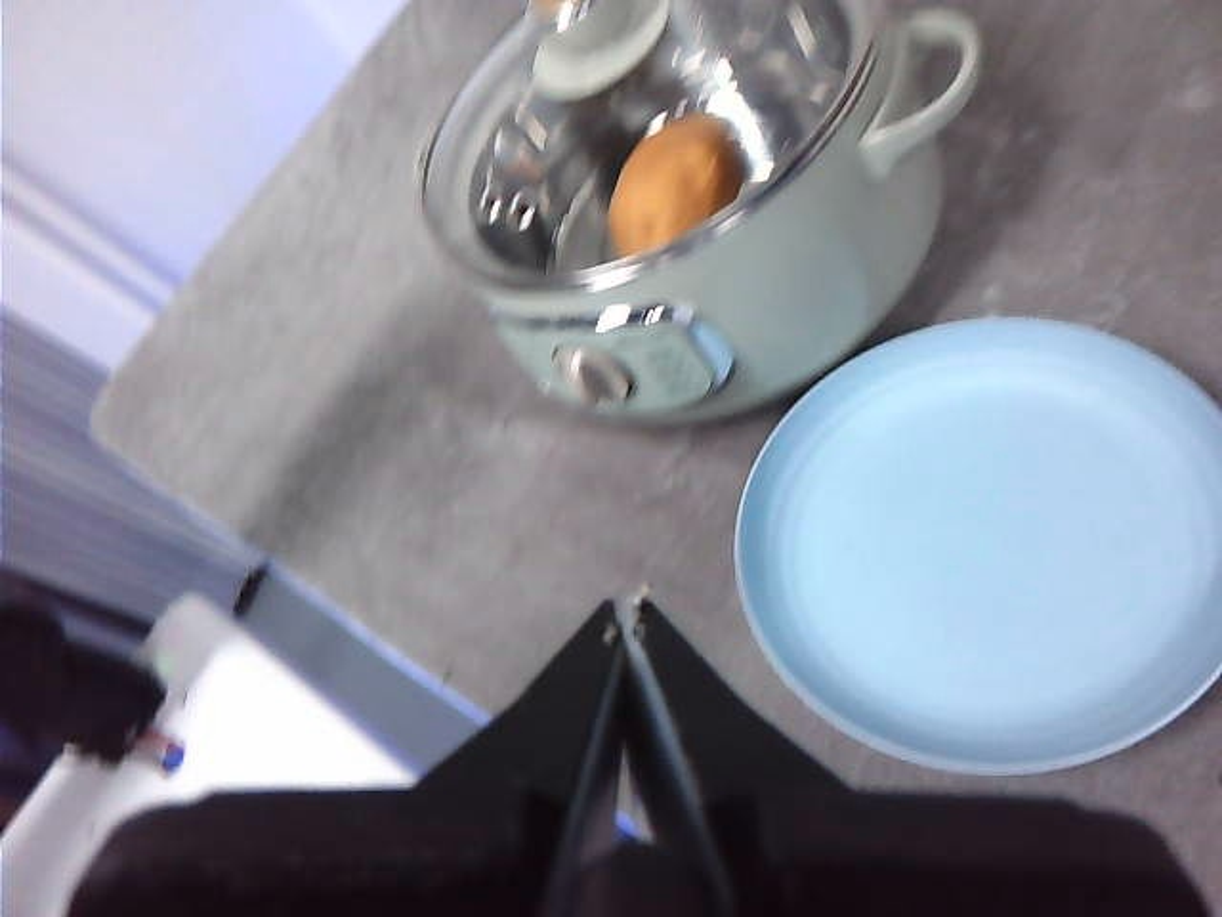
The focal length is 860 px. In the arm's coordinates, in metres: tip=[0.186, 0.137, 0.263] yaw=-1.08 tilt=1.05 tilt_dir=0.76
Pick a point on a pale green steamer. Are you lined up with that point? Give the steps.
Pale green steamer: at (764, 268)
Where the gripper would land if lowered straight down: (900, 888)
Error right in the image ≈ 0.001 m
Error up in the image ≈ 0.218 m
Image right, in the arm's axes = (cos(yaw), sin(yaw)) = (cos(-1.08), sin(-1.08)) = (0.471, -0.882)
Image up, in the arm's axes = (-sin(yaw), cos(yaw)) = (0.882, 0.471)
Move = error right × image right + error up × image up = 0.001 × (0.471, -0.882) + 0.218 × (0.882, 0.471) = (0.193, 0.102) m
New position = tip + move = (0.186, 0.137) + (0.193, 0.102) = (0.379, 0.239) m
Distance to move = √(0.193² + 0.102²) = 0.218 m
Lined up (within 0.02 m)? 0.218 ≥ 0.02, so no
